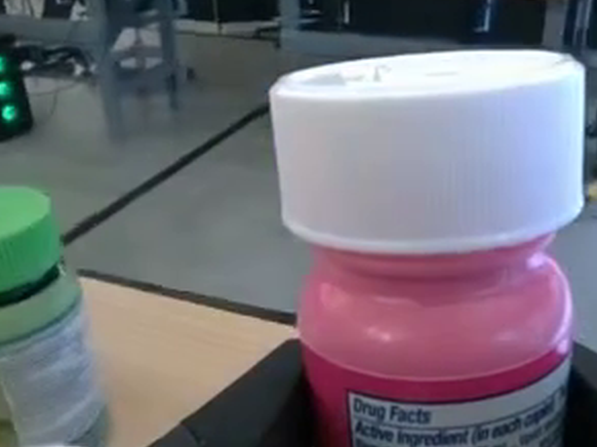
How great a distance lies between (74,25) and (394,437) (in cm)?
358.4

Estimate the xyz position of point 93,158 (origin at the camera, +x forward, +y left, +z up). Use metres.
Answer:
(3.228, 0.950, 0.297)

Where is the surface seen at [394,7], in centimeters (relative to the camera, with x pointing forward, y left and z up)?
(287.1, -42.0, 92.1)

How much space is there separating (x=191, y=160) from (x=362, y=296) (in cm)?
314.9

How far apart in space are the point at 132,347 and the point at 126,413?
1.70 inches

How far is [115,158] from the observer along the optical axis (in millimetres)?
3222

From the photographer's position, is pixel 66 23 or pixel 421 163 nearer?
pixel 421 163

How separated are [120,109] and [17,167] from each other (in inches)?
25.38

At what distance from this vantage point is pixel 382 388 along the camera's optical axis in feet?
0.252

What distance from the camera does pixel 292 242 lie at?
2394 mm

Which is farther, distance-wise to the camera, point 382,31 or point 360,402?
point 382,31

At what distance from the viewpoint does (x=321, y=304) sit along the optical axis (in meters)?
0.083

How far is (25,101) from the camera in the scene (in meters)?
3.602

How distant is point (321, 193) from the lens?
0.245 ft

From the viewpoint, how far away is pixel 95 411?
24.1 centimetres

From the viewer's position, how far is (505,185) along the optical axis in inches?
2.74

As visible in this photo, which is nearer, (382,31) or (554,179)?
(554,179)
